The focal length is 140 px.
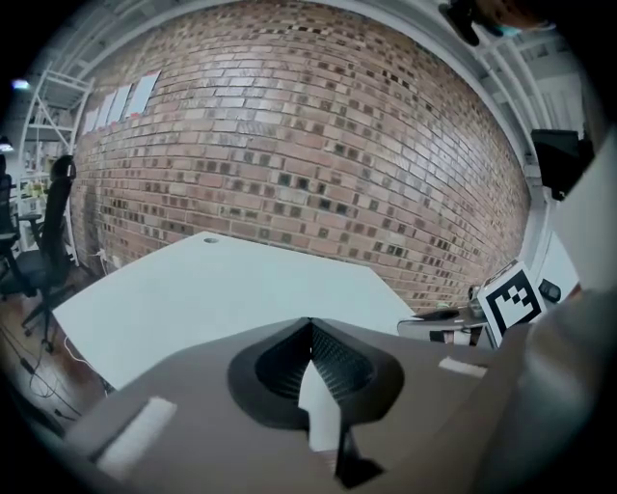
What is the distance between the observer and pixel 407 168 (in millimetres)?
565

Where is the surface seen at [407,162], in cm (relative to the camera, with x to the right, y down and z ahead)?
(47.6, -40.2, 55.7)

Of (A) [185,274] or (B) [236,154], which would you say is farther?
(B) [236,154]

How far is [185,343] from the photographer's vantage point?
144mm

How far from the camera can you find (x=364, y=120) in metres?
0.49

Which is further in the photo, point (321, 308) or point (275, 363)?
point (321, 308)

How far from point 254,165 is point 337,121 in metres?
0.40

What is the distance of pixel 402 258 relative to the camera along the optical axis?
699 millimetres

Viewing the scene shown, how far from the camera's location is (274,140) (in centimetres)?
50.3

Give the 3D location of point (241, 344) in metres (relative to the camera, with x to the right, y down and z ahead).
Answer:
(-0.035, 0.052, 0.064)

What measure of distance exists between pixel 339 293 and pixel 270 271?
211 millimetres

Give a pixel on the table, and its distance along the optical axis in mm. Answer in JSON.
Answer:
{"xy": [223, 290], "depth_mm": 278}

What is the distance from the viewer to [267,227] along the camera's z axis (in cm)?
60.5

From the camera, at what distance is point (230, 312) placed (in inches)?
9.18

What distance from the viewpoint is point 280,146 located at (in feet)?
1.68

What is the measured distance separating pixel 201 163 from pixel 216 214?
0.24m

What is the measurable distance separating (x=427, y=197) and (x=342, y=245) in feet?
1.75

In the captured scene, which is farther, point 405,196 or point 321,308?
point 405,196
